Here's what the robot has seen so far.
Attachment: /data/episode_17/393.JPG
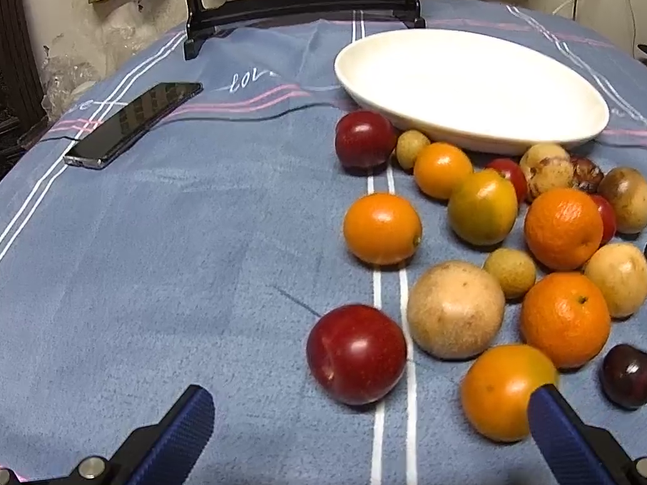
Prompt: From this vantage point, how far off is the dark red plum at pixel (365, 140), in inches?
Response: 9.1 inches.

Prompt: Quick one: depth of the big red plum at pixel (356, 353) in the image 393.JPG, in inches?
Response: 5.3 inches.

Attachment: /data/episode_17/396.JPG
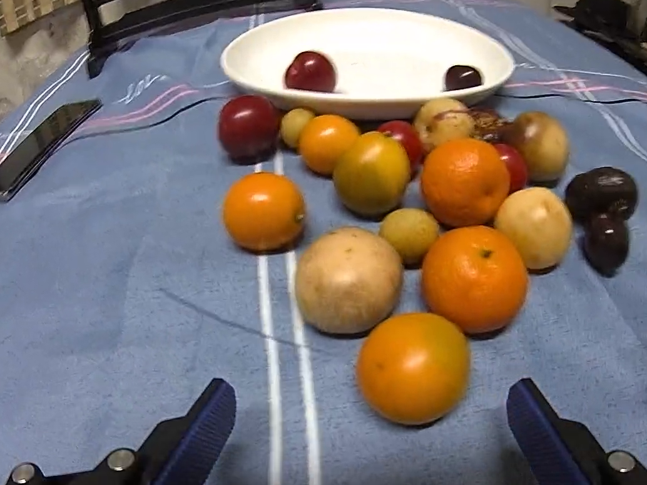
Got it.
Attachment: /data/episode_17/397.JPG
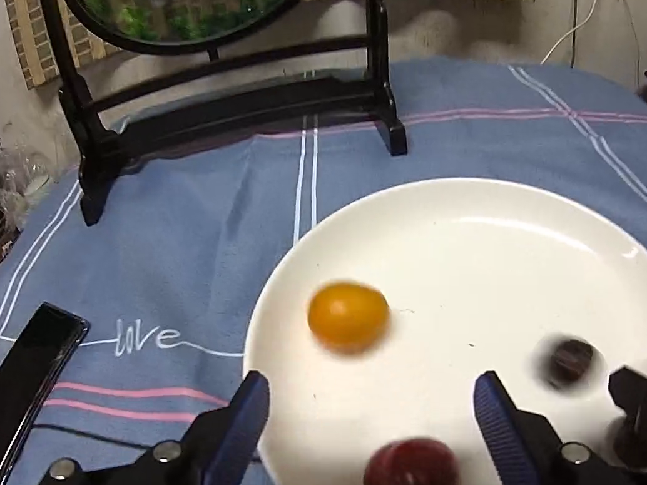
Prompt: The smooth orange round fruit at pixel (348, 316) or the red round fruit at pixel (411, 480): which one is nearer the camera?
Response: The red round fruit.

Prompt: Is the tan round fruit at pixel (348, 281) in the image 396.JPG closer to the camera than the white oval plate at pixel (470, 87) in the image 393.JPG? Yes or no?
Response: Yes.

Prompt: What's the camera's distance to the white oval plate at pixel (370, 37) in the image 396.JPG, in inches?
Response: 14.2 inches.

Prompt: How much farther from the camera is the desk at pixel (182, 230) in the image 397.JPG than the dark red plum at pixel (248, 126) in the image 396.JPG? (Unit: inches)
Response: 3.2 inches.

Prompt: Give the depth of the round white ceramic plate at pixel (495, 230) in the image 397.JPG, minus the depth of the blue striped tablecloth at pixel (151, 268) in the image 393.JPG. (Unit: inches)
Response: 2.3 inches.

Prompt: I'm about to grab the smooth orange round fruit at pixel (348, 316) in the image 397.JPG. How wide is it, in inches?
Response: 1.7 inches.

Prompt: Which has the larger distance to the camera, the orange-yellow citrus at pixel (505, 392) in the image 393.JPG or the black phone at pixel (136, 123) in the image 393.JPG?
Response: The black phone.

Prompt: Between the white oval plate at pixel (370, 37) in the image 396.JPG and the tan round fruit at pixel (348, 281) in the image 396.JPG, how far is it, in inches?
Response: 13.5 inches.

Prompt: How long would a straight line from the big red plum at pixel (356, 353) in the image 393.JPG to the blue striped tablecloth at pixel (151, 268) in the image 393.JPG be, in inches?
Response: 5.5 inches.

